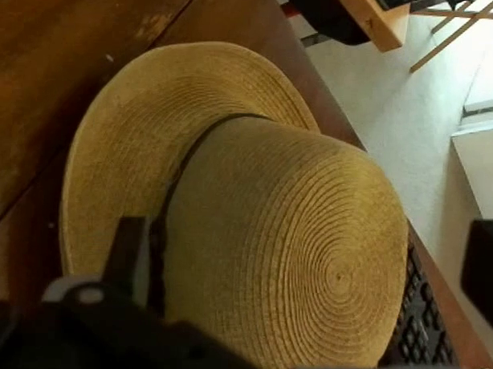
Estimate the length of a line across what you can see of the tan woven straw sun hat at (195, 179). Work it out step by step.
Real size ~ 23.4 cm
Edges: (80, 123), (403, 282)
Size in pixels = sqrt((403 - 80)**2 + (282 - 123)**2) = 360 px
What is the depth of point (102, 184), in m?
0.37
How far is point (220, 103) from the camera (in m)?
0.44
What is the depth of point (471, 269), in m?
0.16
